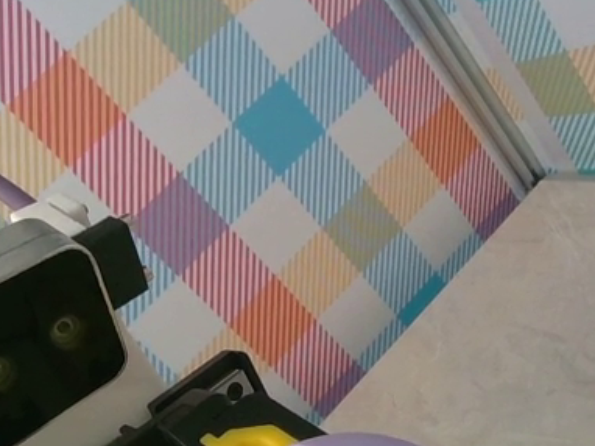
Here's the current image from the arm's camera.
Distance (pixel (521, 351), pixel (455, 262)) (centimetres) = 27.9
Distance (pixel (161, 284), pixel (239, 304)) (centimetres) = 10.1
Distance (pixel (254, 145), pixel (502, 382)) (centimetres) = 39.5
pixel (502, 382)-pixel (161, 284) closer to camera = pixel (502, 382)
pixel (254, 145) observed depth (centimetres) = 76.0
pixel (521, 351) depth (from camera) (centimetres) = 62.0
